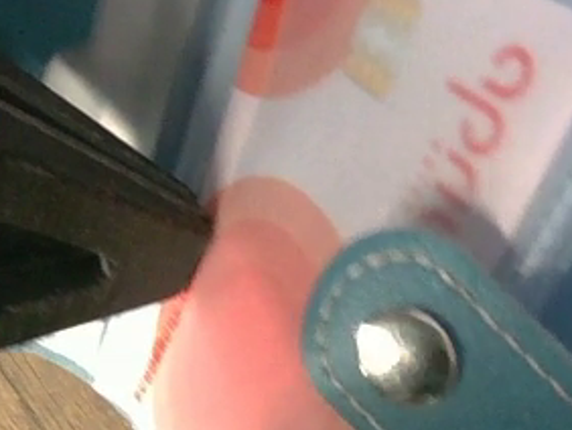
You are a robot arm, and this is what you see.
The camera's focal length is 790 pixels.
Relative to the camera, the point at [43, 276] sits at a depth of 110 millimetres.
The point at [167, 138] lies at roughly 123 millimetres from the camera.
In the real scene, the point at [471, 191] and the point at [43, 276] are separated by 62 millimetres, point to point.
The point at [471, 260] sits 71 millimetres from the camera.
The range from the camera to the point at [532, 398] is 70 millimetres.
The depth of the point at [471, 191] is 81 millimetres.
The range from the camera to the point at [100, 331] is 136 millimetres.
